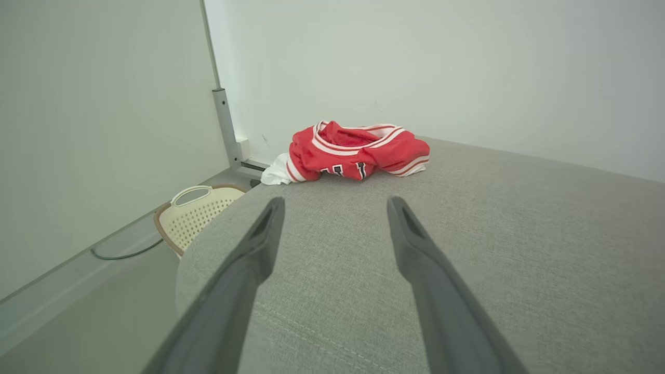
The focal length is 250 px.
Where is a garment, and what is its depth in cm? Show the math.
Position in the image: (349, 152)
Edges: (288, 153), (428, 146)
Size in the image = sqrt((428 - 288)^2 + (153 - 146)^2) = 140 px
True size: about 20.7 cm
Depth = focal length * true size / size in the image = 250 * 20.7 / 140 = 37.0 cm
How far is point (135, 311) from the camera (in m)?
0.555
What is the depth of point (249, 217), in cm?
32.5
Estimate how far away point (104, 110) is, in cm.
58.6
